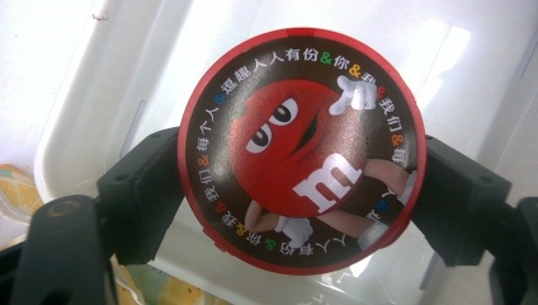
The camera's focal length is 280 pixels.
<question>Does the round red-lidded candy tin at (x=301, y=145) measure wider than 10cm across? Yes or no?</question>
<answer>No.</answer>
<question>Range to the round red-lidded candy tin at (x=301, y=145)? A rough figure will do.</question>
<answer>7cm.</answer>
